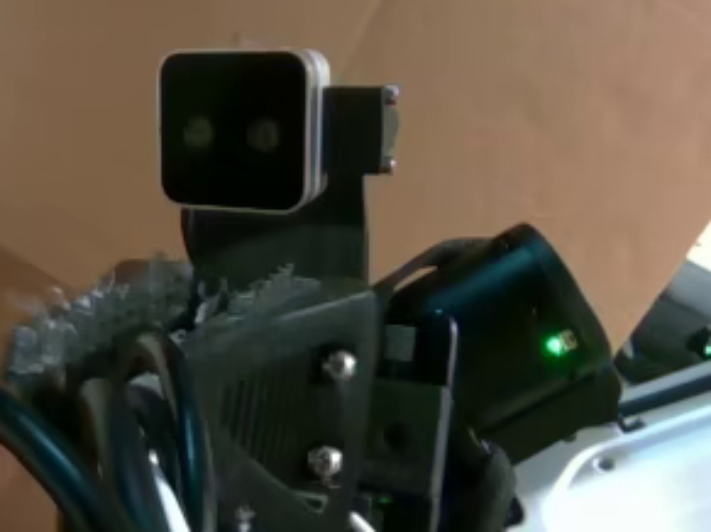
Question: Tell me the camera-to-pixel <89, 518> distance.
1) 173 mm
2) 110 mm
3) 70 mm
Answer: 3)

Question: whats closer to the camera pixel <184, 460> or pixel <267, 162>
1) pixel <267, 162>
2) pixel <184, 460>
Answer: 2)

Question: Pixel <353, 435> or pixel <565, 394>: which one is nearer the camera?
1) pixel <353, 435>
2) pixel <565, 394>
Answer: 1)

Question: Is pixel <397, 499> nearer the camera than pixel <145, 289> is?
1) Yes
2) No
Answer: 2)

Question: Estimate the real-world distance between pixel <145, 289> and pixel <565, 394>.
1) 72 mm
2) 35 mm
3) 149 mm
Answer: 3)

